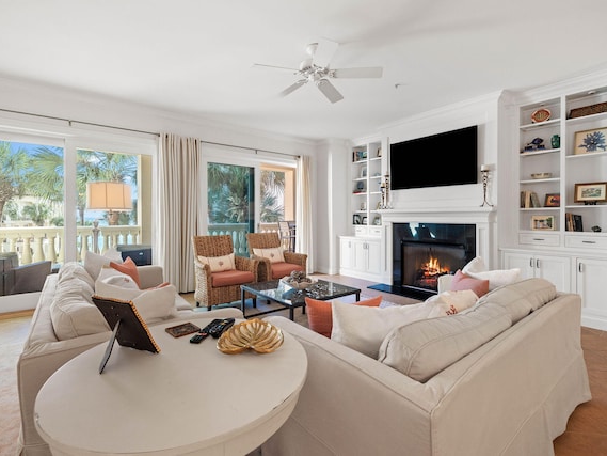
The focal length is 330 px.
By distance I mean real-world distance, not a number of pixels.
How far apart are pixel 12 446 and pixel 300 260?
3.49 metres

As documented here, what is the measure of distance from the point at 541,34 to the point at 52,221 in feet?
18.1

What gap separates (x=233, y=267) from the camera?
14.2 feet

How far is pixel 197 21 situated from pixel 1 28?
157cm

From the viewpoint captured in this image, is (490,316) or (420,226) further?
(420,226)

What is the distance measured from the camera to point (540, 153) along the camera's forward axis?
12.9 ft

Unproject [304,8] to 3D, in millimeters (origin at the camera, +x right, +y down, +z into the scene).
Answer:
(6, -1571, 2326)

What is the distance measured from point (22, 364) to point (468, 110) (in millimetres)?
4932

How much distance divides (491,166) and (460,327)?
11.6 feet

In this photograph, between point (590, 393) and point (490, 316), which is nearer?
point (490, 316)

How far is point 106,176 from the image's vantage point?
14.5ft

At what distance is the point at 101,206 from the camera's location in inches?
148

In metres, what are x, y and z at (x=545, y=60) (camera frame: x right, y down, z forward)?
(2.35, -1.63, 3.18)

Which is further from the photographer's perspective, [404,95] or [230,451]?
[404,95]

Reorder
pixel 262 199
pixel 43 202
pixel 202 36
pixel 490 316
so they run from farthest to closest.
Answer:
pixel 262 199
pixel 43 202
pixel 202 36
pixel 490 316

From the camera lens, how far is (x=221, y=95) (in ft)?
13.2

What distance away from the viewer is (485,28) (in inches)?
103

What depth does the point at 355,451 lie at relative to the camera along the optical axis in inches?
40.2

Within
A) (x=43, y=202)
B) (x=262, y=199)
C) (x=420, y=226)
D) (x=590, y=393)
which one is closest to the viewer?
(x=590, y=393)

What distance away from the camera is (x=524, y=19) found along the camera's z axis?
8.17 ft

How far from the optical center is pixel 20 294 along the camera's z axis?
3865 millimetres

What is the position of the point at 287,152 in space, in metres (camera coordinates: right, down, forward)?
(-0.31, -1.43, 6.14)

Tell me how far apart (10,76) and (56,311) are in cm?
340
